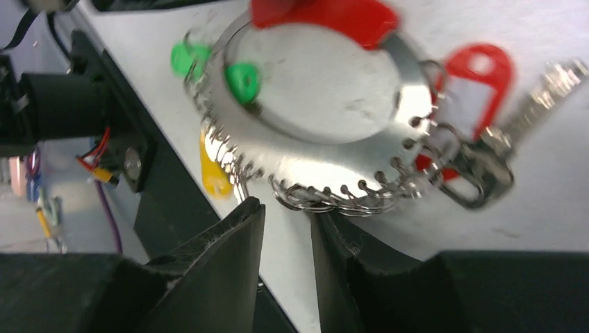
To put the red curved segment @ (362, 19) at the yellow-tagged key @ (217, 185), which way in the frame must it move? Answer with up or down. Answer in JSON.
=> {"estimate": "down"}
The red curved segment @ (362, 19) stays put; to reach it, must the yellow-tagged key @ (217, 185) move farther from the camera or closer to it? Answer in JSON.
=> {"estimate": "closer"}
Is the claw currently positioned right of the red curved segment @ (362, 19)? Answer in JSON.
=> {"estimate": false}
